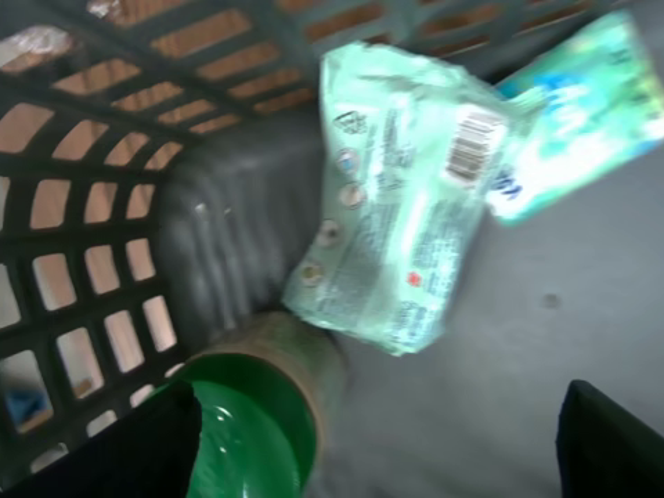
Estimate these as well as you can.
Give me a length estimate for the barcode. Use millimeters. Answer in a sentence.
The real-world length of the barcode comes to approximately 27 millimeters.

How wide does the barcode measure? Use millimeters. Answer in a sentence.
The width across the barcode works out to 15 millimeters.

What is the distance between the camera and the barcode? Use millimeters. Answer in a sentence.
The depth of the barcode is 157 millimeters.

